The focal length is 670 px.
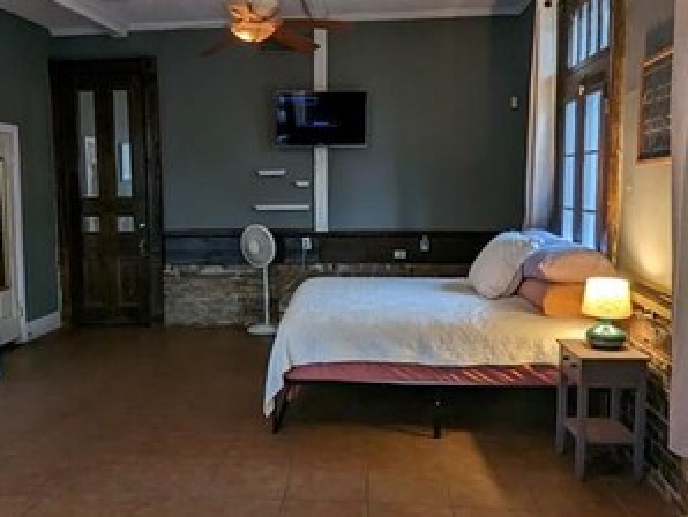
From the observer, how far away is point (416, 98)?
6.50 metres

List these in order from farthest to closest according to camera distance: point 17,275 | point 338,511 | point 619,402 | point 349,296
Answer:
point 17,275
point 349,296
point 619,402
point 338,511

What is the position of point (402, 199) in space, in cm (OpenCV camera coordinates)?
(55, -58, 663)

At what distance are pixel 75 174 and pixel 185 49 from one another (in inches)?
65.7

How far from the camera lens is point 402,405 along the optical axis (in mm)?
4441

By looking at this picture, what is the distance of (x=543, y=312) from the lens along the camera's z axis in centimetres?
390

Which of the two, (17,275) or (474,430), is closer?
(474,430)

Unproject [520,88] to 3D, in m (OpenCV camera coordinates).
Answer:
(1.63, -1.60, 6.46)

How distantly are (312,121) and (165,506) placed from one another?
4.20 meters

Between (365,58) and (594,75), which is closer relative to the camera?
(594,75)

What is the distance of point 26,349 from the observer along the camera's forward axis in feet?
18.8

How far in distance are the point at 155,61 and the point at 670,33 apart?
480cm

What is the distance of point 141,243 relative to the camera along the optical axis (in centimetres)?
667

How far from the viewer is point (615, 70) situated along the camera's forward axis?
12.5ft

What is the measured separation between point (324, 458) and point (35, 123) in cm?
447

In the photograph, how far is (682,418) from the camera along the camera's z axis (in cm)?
253

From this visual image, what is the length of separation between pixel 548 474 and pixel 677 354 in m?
1.16

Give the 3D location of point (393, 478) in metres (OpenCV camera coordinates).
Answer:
(0.23, 1.07, 3.34)

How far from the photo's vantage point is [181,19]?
6247 mm

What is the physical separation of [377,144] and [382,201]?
0.56 meters

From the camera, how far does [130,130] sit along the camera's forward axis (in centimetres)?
657

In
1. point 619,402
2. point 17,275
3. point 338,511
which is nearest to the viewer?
point 338,511

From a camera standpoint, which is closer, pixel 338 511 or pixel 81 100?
pixel 338 511
